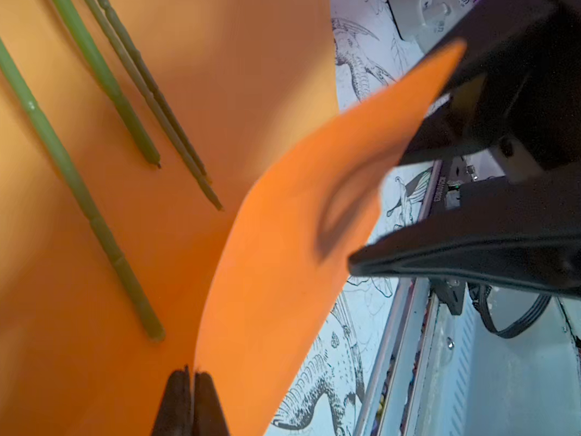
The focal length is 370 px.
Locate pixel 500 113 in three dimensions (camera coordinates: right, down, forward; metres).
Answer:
(0.075, -0.038, 0.162)

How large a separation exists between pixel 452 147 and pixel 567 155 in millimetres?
33

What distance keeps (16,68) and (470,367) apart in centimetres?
42.7

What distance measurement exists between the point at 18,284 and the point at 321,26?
0.280m

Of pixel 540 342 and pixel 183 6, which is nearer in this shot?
pixel 183 6

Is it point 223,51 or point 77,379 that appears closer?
point 77,379

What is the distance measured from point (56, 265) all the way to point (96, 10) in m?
0.098

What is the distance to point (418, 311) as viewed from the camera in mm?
341

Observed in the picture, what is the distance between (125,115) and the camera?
136 millimetres

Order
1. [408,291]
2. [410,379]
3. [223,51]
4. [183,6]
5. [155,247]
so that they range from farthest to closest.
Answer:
[408,291], [410,379], [223,51], [183,6], [155,247]

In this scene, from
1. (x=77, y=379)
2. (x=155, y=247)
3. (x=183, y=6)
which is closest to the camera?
(x=77, y=379)

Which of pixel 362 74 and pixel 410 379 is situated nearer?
pixel 410 379

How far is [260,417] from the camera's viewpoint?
151 mm

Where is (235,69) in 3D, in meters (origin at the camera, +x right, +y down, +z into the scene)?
(-0.031, -0.078, 0.201)

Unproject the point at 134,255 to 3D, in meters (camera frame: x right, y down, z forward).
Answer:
(-0.060, 0.014, 0.133)

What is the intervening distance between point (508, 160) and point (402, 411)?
0.613ft

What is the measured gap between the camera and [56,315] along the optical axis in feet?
0.348

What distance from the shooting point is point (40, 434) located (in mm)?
99

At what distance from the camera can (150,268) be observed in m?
0.139

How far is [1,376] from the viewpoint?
9.2cm

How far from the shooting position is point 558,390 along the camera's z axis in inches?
26.38

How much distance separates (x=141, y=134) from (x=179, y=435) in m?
0.107

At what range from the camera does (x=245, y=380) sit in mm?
136
